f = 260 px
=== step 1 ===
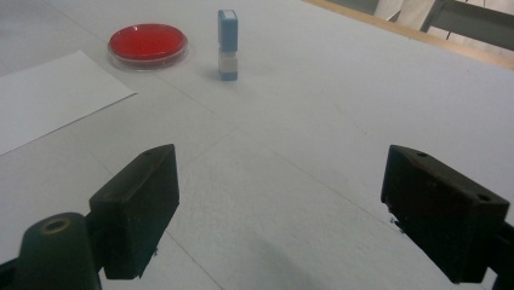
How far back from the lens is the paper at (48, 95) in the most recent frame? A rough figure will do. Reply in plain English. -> The paper at (48, 95) in the most recent frame is at a depth of 227 mm.
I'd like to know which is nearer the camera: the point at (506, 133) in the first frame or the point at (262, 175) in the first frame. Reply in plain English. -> Comparing how far the point at (506, 133) in the first frame and the point at (262, 175) in the first frame are from the camera, the nearer is the point at (262, 175) in the first frame.
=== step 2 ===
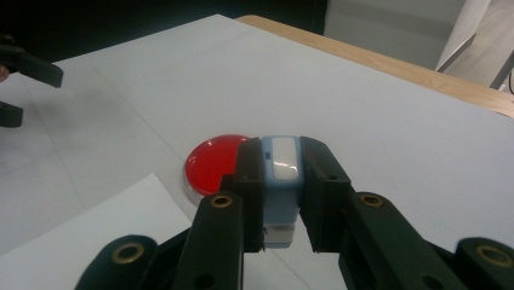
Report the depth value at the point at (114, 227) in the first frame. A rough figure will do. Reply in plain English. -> The estimated depth of the point at (114, 227) in the first frame from the camera is 63 mm.
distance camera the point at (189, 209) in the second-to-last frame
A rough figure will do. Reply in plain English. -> The range from the camera to the point at (189, 209) in the second-to-last frame is 162 mm.
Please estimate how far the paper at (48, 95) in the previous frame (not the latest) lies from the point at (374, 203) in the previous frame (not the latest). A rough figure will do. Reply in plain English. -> Straight-line distance, the paper at (48, 95) in the previous frame (not the latest) to the point at (374, 203) in the previous frame (not the latest): 276 mm.
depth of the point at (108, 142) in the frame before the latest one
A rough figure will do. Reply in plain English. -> In camera coordinates, the point at (108, 142) in the frame before the latest one has a depth of 195 mm.
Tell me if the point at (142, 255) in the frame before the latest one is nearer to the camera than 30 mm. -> Nope
